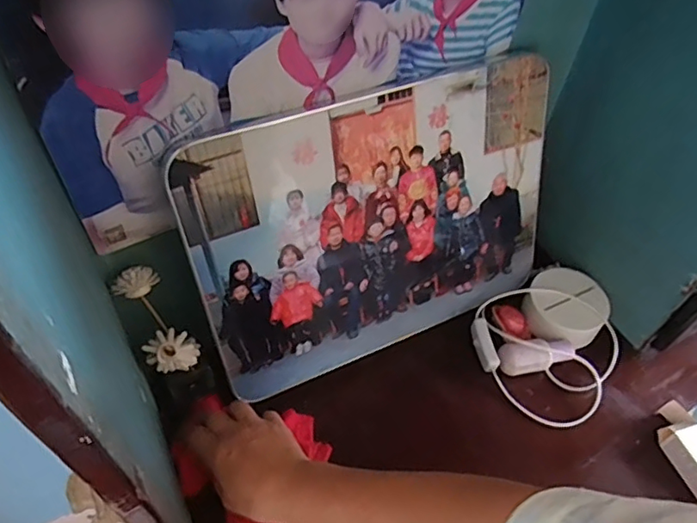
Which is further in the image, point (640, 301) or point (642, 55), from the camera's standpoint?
point (640, 301)

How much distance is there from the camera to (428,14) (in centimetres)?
47.0

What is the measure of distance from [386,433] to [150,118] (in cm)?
47.5

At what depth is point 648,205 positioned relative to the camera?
1.984ft

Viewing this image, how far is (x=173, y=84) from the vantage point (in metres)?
0.415

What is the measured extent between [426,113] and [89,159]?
0.298m

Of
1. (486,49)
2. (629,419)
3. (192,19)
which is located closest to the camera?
(192,19)

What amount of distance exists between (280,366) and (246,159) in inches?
9.39

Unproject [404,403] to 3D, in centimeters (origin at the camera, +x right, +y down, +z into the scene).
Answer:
(6.9, 17.5, 68.6)

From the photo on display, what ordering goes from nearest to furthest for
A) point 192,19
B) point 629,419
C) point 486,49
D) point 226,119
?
point 192,19 < point 226,119 < point 486,49 < point 629,419

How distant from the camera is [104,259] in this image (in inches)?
19.73

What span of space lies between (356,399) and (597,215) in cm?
37.5

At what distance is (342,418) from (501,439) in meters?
0.214

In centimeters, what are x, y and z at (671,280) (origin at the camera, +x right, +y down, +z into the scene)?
(34.5, 2.1, 59.8)

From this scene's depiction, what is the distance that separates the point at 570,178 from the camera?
68.2 centimetres

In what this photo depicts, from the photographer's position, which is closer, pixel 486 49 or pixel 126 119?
pixel 126 119

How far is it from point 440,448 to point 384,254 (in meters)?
0.252

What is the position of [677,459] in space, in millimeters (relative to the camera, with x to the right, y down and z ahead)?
(344, 207, 585)

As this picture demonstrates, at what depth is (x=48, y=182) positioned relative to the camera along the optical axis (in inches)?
16.38

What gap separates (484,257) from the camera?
0.664 meters

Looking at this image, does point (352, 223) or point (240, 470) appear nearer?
point (240, 470)

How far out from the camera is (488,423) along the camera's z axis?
62.4cm

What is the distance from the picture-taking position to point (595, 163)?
64.4 centimetres
